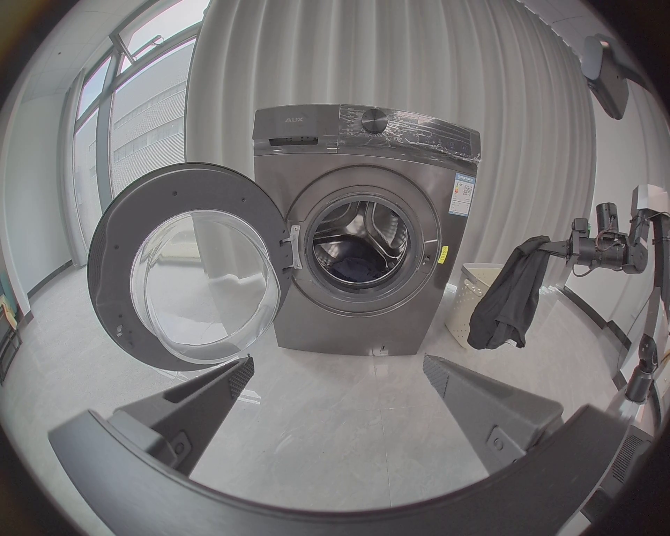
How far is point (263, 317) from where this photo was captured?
0.357 metres

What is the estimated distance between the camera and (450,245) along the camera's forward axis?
1.529 ft

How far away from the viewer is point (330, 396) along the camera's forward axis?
21.70 inches

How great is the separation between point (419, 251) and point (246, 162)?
3.111 feet

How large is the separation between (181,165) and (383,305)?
0.623m

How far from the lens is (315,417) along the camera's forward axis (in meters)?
0.482

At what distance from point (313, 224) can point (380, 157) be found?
239 millimetres

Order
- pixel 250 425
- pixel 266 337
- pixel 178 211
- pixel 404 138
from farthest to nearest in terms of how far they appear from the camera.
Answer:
pixel 266 337
pixel 250 425
pixel 404 138
pixel 178 211

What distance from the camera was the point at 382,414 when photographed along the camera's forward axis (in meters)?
0.492

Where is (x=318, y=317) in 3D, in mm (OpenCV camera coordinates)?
(-58, 173, 613)

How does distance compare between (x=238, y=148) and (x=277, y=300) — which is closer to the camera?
(x=277, y=300)

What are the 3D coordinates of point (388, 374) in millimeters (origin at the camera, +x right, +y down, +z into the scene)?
(210, 422, 633)

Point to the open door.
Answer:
(188, 265)

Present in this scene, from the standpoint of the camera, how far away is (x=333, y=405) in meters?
0.523

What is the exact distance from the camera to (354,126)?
0.345m

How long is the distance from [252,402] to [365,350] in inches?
18.37

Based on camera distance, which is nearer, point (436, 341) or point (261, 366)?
point (261, 366)

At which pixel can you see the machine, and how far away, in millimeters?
[363,231], 762 millimeters

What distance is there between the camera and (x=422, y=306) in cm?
56.7
